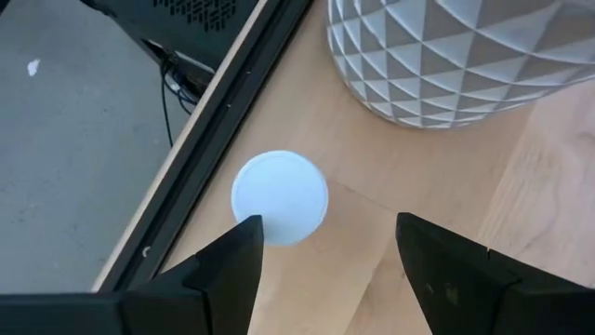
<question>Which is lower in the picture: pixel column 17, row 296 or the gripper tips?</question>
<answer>Pixel column 17, row 296</answer>
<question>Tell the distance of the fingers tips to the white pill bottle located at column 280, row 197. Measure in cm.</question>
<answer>2.0 cm</answer>
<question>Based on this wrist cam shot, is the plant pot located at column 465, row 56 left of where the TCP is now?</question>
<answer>No</answer>
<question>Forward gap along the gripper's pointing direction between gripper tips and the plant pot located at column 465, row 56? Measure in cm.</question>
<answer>1.1 cm</answer>
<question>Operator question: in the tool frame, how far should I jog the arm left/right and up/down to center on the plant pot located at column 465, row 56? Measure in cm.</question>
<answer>4.5 cm to the right, then 5.7 cm up</answer>
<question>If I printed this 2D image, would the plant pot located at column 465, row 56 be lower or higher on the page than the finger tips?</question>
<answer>Higher</answer>
